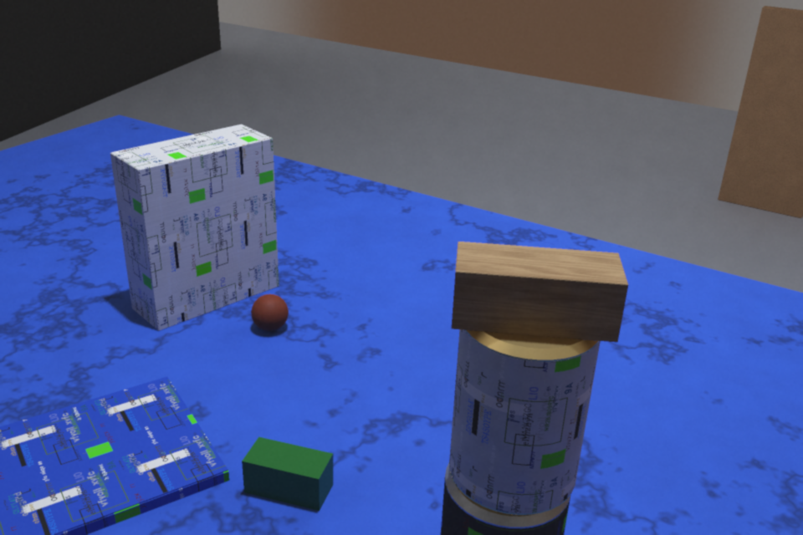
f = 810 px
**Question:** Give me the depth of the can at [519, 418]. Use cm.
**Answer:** 41.2 cm

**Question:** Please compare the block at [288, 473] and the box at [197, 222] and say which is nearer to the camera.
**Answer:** The block

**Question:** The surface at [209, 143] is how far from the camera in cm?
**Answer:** 85.5 cm

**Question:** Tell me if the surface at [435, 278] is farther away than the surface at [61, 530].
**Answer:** Yes

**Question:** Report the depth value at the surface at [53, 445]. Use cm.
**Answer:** 68.5 cm

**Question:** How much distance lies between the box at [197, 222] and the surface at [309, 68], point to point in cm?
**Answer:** 456.9 cm

